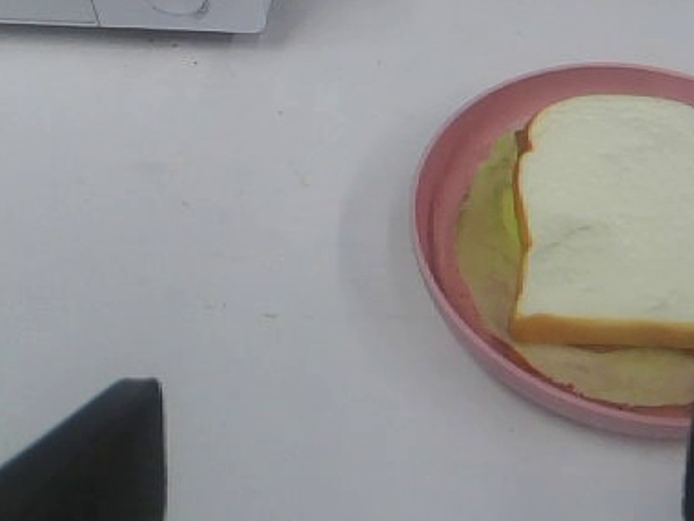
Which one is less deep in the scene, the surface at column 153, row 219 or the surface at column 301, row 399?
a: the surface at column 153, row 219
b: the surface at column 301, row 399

b

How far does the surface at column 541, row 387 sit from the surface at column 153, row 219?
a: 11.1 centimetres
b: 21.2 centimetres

b

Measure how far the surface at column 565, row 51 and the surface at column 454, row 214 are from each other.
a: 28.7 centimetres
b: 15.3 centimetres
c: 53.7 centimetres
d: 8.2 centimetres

b

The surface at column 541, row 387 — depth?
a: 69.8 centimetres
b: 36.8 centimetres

b

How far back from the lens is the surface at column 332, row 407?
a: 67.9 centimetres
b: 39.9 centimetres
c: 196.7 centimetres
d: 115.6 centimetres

b

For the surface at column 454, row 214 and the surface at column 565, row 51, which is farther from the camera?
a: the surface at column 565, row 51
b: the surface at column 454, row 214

a

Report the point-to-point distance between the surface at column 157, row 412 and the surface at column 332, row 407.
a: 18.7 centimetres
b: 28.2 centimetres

b

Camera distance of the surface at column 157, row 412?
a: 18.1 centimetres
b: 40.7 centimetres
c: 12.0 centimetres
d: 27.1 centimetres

c

